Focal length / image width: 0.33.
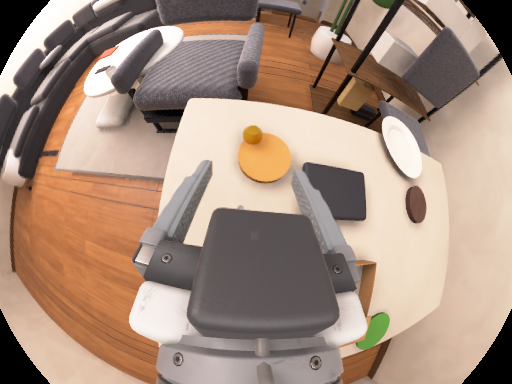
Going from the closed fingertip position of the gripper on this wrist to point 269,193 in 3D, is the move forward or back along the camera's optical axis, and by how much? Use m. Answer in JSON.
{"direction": "forward", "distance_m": 0.128}

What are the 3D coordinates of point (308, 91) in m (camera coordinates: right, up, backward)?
(0.514, 0.985, -1.405)

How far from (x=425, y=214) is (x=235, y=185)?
20.75 inches

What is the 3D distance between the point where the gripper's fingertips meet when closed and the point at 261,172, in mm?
121

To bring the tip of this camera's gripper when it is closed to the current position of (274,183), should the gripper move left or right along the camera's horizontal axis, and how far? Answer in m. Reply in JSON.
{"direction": "right", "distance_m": 0.036}

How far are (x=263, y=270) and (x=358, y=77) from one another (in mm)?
1140

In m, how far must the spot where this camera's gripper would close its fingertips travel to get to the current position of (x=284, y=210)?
0.144

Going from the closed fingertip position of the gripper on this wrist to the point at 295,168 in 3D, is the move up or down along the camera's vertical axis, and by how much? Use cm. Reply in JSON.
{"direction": "up", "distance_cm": 2.4}

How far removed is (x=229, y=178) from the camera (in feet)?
0.966

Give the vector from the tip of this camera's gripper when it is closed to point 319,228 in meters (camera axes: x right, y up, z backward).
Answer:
(0.042, -0.042, 0.071)

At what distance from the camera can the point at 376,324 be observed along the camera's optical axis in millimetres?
242

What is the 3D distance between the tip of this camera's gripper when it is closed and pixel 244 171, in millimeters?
120

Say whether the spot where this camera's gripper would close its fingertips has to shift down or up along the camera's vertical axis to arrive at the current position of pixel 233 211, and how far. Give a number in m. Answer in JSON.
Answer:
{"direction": "down", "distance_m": 0.026}

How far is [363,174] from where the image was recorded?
0.969ft

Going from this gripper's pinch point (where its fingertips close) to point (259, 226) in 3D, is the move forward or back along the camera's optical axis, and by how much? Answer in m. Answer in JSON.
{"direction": "back", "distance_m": 0.122}

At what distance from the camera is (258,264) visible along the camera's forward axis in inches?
1.38

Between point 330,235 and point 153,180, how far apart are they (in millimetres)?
1278

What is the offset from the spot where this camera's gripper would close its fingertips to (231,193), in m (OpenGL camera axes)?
(-0.039, -0.022, -0.122)

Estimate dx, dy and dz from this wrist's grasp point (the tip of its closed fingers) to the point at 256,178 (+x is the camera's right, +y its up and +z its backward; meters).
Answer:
(0.004, 0.003, -0.117)

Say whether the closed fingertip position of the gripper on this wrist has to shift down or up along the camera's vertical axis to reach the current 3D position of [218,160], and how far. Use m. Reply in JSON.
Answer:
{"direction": "up", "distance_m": 0.037}
